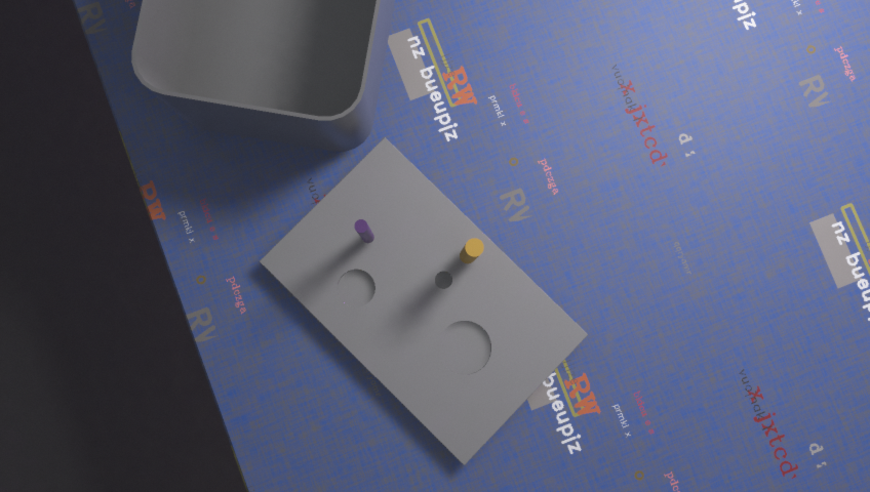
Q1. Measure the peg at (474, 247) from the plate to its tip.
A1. 6 centimeters

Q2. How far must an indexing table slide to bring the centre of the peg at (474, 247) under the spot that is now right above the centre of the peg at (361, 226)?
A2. 7 centimeters

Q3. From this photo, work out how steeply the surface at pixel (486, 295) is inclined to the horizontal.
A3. 0 degrees

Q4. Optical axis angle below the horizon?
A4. 84 degrees

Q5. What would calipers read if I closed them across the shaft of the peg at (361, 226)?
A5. 1 centimeter

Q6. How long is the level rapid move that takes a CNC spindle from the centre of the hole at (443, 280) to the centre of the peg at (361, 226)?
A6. 6 centimeters

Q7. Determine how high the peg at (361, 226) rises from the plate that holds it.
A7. 7 centimeters

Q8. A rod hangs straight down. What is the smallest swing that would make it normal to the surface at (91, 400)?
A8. 90 degrees

